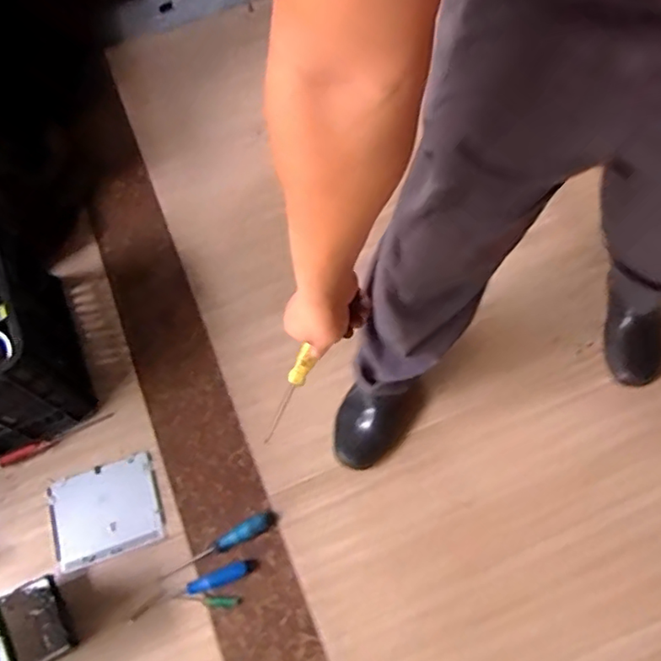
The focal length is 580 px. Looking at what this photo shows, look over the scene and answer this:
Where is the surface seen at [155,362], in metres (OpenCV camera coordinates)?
(-0.334, 0.060, 1.109)

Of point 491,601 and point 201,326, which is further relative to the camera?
point 201,326

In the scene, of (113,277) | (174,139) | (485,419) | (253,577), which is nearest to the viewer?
(253,577)

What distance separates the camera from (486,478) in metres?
1.032

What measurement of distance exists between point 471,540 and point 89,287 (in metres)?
0.895

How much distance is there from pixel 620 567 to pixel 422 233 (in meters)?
0.719

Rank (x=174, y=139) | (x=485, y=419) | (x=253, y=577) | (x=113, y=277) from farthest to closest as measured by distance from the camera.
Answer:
(x=174, y=139) → (x=113, y=277) → (x=485, y=419) → (x=253, y=577)

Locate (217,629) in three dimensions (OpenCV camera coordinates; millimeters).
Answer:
(-181, 478, 927)

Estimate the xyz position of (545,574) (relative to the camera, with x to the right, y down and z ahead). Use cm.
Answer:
(36.4, 41.3, 98.1)

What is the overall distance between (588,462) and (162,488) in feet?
2.490

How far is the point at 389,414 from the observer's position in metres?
1.023

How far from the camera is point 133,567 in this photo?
97.5 centimetres

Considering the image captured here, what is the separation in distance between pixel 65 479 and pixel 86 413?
0.122 meters

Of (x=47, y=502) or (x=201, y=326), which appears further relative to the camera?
(x=201, y=326)

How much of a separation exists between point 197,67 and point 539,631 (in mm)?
1475

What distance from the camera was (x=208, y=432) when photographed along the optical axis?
1072mm

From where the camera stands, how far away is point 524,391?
1.083 m

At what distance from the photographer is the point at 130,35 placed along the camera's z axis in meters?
1.560

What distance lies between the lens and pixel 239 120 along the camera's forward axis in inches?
55.53

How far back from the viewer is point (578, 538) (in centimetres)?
99.2

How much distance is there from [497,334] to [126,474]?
2.436 ft

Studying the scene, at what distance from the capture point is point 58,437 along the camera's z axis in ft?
3.465

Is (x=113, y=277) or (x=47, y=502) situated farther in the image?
(x=113, y=277)
